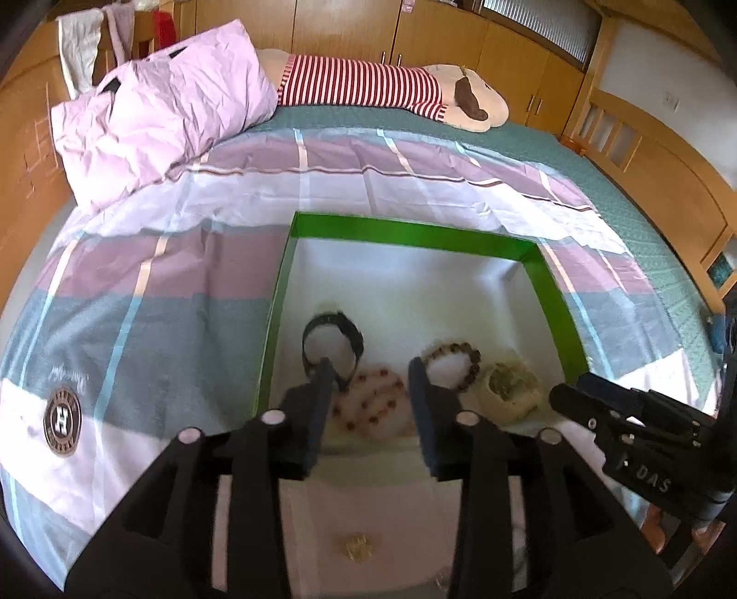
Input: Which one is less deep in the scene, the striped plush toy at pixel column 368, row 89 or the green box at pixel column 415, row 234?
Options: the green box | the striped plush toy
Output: the green box
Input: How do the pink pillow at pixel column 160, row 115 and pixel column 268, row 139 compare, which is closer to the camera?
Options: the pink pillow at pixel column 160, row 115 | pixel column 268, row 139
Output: the pink pillow at pixel column 160, row 115
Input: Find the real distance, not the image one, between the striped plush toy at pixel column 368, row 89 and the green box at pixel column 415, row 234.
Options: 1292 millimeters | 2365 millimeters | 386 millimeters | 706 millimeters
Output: 706 millimeters
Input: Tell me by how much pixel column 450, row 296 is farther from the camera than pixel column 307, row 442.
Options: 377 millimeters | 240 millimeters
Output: 240 millimeters
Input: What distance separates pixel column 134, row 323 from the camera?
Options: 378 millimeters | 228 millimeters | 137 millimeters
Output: 228 millimeters
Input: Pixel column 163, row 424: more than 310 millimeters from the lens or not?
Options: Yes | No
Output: No
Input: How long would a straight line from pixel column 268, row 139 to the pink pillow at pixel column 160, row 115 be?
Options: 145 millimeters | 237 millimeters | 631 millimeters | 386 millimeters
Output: 237 millimeters
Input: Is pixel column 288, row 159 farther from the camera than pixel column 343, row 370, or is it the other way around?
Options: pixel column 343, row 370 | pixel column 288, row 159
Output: pixel column 288, row 159
